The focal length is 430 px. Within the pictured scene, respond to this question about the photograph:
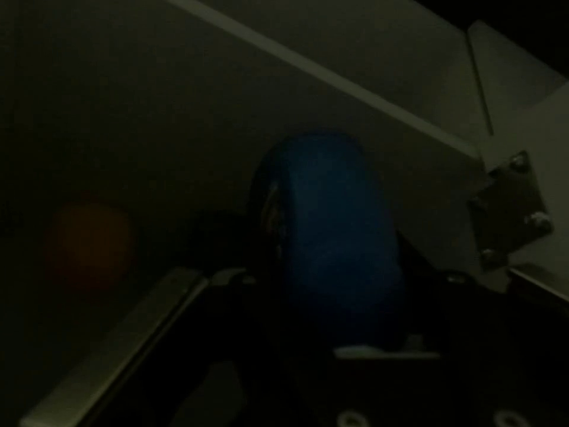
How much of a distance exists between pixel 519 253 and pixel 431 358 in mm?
125

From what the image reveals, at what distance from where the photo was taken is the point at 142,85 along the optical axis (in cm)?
20.6

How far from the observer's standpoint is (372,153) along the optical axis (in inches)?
9.09

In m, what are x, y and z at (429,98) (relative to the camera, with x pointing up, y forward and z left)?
(0.079, 0.309, -0.099)

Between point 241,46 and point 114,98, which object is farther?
point 114,98

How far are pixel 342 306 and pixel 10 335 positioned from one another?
285mm

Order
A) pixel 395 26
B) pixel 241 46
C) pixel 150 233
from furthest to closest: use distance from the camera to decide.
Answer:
pixel 150 233 → pixel 395 26 → pixel 241 46

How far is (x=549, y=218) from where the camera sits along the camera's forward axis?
189mm

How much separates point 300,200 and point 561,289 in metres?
0.077

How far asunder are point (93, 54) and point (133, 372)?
0.158m

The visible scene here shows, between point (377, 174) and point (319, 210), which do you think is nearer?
point (319, 210)

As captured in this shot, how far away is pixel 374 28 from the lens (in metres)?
0.285

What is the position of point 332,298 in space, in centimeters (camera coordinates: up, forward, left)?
(-2.5, 13.1, -1.4)

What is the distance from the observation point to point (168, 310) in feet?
0.360

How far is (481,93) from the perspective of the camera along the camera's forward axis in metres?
0.274

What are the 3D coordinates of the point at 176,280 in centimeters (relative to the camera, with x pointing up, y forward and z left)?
(-1.9, 12.4, 3.1)

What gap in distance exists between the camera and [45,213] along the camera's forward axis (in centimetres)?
31.3

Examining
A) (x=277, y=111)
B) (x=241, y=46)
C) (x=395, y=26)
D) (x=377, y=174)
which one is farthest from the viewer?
(x=395, y=26)

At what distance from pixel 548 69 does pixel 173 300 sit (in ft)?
1.079

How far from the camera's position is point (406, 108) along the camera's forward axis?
0.324m

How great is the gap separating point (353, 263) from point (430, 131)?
4.59 inches

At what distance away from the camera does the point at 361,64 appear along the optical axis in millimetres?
305

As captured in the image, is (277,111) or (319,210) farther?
(277,111)
